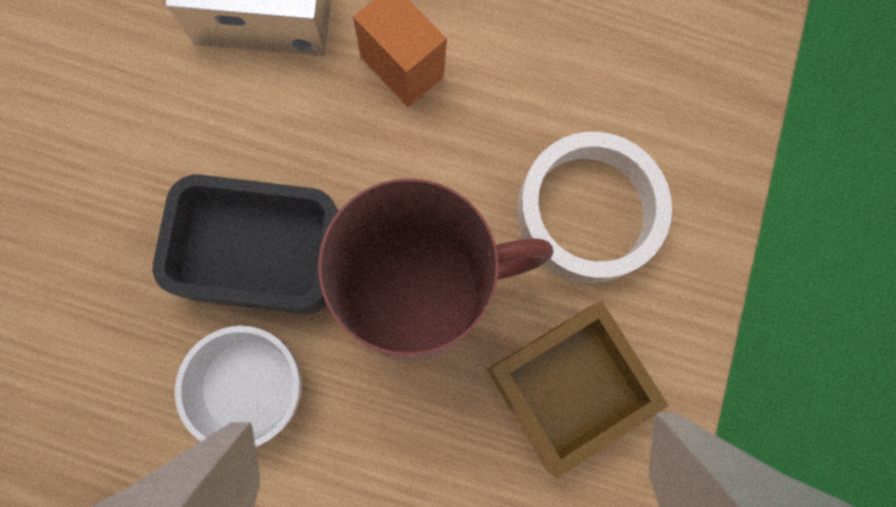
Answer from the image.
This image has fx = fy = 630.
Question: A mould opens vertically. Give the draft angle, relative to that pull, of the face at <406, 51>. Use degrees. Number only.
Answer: 90

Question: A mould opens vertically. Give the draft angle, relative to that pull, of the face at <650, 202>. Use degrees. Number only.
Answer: 0

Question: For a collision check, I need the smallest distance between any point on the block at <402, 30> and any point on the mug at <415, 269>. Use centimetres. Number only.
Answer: 8.7

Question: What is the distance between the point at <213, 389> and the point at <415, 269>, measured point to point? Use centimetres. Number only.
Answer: 14.3

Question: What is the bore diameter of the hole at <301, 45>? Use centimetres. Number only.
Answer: 1.5

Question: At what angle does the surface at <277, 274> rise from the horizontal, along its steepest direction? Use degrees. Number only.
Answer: 0

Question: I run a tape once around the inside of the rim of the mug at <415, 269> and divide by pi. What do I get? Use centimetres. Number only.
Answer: 8.2

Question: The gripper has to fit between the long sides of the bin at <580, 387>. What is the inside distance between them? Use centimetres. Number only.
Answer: 5.7

